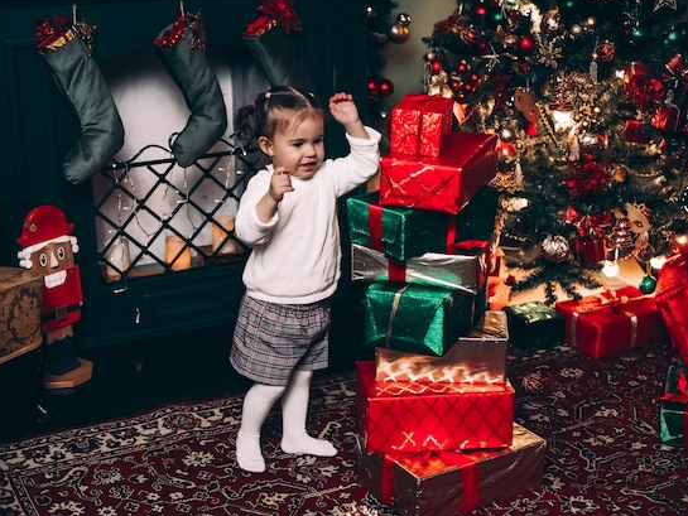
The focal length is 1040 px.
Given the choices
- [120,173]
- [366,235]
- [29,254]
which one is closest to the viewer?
[366,235]

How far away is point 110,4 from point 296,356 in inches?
65.8

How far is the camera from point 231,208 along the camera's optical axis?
181 inches

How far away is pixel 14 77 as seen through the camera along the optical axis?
148 inches

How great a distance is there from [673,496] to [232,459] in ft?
4.26

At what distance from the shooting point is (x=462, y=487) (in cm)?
282

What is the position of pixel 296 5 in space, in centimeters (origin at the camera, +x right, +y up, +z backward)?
(-19, 102, -419)

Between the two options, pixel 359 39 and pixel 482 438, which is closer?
pixel 482 438

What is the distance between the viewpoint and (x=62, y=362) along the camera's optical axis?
150 inches

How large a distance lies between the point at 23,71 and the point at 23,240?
0.66 metres

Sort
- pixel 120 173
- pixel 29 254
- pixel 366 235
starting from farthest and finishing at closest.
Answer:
pixel 120 173 → pixel 29 254 → pixel 366 235

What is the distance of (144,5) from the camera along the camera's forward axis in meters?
3.93

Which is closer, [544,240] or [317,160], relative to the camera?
[317,160]

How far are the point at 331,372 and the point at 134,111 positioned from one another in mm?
1426

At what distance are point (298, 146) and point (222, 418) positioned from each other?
1.07m

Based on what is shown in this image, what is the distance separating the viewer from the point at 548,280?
14.3 feet

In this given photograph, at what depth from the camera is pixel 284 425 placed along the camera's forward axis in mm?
3227

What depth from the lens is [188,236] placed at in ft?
15.0

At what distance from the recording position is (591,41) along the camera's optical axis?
4162 millimetres

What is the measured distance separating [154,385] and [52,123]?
105cm

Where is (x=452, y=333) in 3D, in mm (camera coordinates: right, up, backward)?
(299, -208, -2850)

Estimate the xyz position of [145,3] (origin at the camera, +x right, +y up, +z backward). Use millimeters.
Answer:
(-752, 967, -3927)

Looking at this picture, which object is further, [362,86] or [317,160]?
[362,86]
